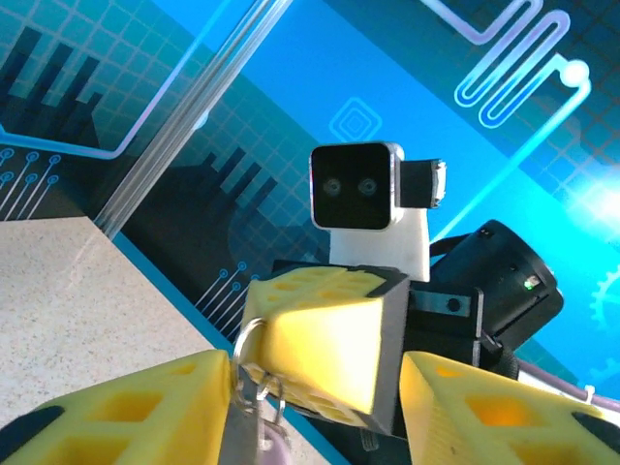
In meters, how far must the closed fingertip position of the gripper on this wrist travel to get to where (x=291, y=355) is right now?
0.011

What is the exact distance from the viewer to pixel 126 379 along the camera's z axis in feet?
0.243

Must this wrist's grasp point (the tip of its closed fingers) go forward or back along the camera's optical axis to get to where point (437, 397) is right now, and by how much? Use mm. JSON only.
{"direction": "back", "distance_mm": 24}

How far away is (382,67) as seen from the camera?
653 millimetres

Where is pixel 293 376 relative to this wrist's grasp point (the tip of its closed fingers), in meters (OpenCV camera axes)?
(-0.006, 0.004, 0.008)

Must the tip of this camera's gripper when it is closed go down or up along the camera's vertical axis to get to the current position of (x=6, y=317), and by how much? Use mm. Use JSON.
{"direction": "down", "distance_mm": 71}

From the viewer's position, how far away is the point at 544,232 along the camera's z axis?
619 mm

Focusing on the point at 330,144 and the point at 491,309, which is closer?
the point at 330,144

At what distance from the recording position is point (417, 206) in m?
0.176

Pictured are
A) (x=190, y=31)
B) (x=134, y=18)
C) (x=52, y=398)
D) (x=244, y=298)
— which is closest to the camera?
(x=52, y=398)

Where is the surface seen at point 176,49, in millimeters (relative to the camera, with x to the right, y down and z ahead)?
(-215, -294, 605)

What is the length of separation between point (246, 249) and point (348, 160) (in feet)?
1.920

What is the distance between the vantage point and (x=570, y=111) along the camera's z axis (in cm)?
59.2

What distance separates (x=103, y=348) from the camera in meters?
0.526

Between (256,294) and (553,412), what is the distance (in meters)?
0.084

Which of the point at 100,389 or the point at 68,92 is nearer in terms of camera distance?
the point at 100,389

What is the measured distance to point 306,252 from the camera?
28.12 inches

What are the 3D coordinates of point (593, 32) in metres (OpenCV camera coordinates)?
(0.435, -0.306, 0.573)

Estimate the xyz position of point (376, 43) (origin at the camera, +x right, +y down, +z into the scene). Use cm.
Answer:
(11.5, -32.8, 65.2)

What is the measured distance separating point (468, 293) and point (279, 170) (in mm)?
580

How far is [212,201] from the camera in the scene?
0.748 m

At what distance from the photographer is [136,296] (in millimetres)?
657

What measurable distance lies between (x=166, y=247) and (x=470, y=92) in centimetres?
64.4

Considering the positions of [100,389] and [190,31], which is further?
[190,31]

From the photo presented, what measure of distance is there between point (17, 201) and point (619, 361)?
995 millimetres

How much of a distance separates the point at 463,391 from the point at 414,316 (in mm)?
103

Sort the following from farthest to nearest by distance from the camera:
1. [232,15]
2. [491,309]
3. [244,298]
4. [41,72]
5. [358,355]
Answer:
[244,298] → [232,15] → [41,72] → [491,309] → [358,355]
